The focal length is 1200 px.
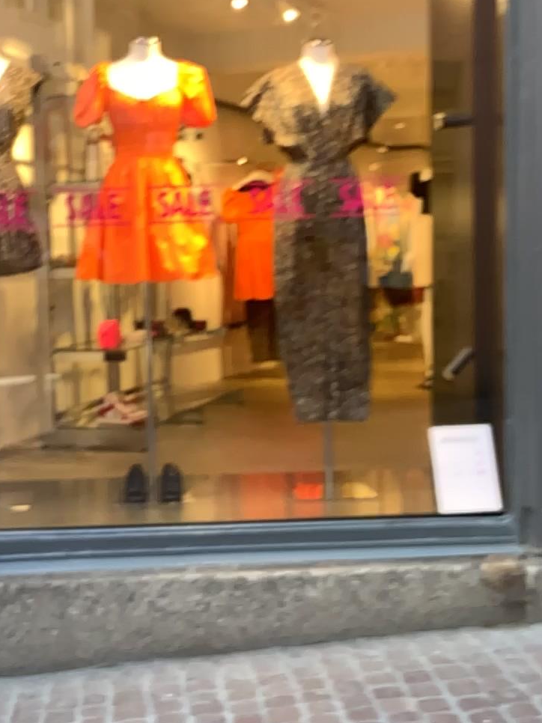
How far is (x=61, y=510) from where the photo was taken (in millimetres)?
4289

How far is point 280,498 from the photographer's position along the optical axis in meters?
4.50

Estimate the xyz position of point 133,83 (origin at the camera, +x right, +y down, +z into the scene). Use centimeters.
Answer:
(-50, -102, 435)

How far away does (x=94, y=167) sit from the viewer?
4.32m

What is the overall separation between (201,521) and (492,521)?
1017 mm

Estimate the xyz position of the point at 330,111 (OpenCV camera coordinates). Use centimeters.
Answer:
(22, -93, 449)

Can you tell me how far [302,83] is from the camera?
4.49m

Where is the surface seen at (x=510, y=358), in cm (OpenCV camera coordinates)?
(83, -1, 428)

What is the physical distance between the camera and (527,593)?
4199 millimetres

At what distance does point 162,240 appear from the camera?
4.35 m

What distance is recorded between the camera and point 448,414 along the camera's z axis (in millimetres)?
4576

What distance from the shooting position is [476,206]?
4451mm

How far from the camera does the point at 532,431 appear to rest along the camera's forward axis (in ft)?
14.0
